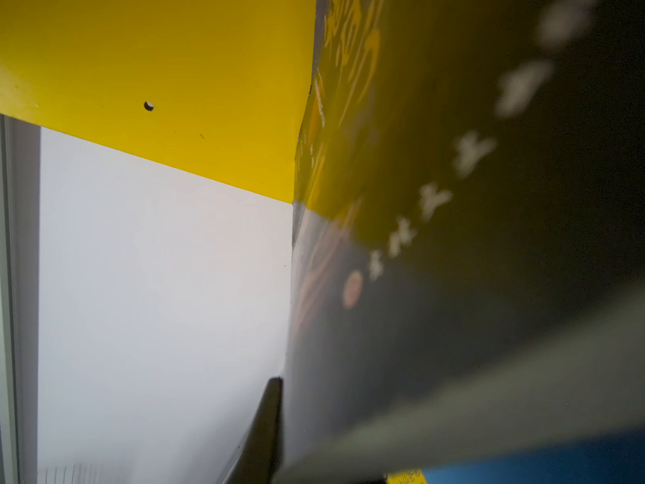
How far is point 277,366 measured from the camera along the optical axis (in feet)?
1.711

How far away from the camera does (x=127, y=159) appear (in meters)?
0.243

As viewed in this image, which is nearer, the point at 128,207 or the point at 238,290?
the point at 128,207

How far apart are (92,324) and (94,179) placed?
0.633 ft

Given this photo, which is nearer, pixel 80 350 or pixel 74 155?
pixel 74 155

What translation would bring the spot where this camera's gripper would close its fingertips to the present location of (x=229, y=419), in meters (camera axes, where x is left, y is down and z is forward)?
(0.190, 0.303, 0.476)

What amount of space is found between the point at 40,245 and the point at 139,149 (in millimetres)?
180

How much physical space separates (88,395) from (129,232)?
0.961ft

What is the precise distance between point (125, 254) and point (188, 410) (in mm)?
353

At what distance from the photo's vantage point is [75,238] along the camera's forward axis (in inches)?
10.41

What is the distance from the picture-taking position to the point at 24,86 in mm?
148

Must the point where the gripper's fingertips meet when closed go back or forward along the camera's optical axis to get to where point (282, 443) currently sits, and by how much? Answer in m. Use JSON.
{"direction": "back", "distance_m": 0.031}

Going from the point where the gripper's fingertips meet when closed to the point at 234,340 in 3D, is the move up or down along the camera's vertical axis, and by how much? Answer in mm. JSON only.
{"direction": "down", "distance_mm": 103}

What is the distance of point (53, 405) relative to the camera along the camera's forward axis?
1.247ft

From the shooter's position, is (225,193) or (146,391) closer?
(225,193)

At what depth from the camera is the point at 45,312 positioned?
296mm

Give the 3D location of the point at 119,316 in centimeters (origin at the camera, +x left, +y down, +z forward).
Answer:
(26.4, 9.0, 33.5)

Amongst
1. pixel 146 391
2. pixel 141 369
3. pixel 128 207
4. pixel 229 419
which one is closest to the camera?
pixel 128 207

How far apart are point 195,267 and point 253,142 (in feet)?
0.636

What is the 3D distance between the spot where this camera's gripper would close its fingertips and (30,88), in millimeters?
223

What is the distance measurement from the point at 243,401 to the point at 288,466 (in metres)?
0.578

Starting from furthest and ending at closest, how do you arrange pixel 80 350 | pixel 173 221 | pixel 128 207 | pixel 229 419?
pixel 229 419 → pixel 80 350 → pixel 173 221 → pixel 128 207

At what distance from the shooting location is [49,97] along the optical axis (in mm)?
155

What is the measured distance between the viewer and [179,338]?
39.3 centimetres

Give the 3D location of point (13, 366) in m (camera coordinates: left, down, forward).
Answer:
(0.380, 0.143, 0.308)

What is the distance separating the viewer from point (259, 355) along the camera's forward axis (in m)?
0.484

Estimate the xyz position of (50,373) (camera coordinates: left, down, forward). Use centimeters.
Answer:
(37.0, 16.7, 34.5)
